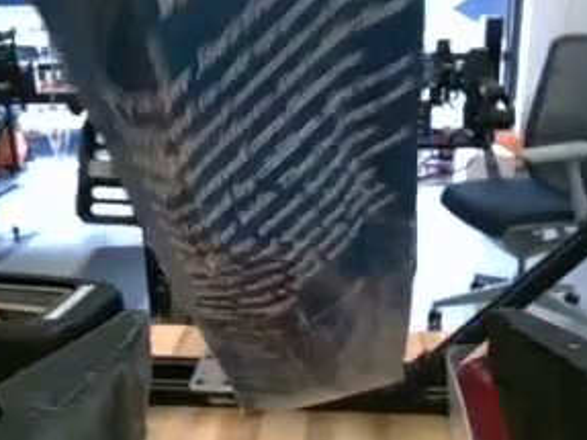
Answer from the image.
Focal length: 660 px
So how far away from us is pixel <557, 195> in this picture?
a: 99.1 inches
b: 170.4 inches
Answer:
a
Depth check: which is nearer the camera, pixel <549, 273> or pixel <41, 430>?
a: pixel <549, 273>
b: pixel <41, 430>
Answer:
b
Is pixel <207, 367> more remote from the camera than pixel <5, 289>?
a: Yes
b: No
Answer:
a
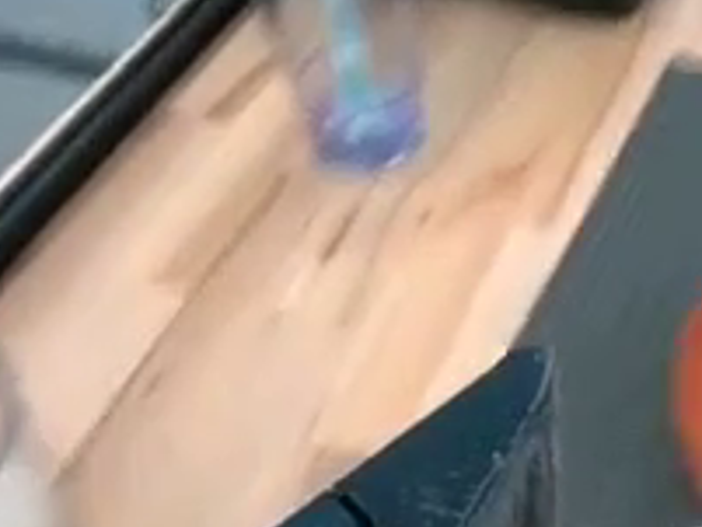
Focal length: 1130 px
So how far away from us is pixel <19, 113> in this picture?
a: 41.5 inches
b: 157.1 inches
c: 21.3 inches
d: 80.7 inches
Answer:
d
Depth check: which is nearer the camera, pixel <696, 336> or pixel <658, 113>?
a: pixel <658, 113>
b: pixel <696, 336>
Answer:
b
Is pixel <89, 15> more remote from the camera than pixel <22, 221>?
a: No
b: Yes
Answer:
b
